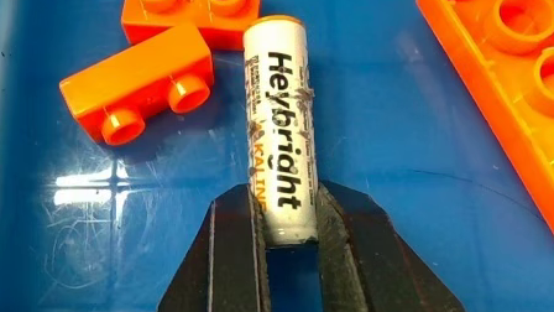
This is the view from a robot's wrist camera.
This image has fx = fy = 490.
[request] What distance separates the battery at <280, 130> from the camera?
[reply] 3.9 inches
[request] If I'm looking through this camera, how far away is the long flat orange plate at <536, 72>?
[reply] 4.0 inches
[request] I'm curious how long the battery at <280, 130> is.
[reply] 1.9 inches
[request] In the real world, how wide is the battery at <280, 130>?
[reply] 0.5 inches
